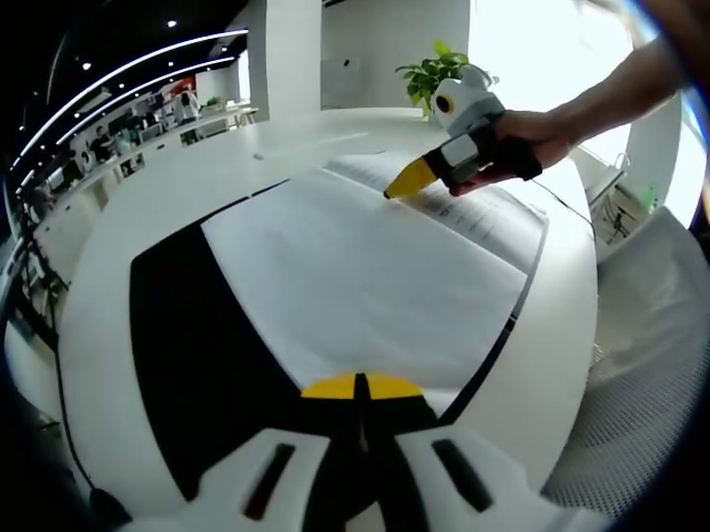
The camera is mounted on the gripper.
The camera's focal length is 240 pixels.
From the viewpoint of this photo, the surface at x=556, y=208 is 12 inches away.
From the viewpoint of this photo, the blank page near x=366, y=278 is 7 inches away.
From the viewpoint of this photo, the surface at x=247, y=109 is 73 inches away.
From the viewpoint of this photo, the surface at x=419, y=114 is 40 inches away.
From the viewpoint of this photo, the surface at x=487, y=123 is 7 inches away.
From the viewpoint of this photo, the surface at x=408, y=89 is 29 inches away.
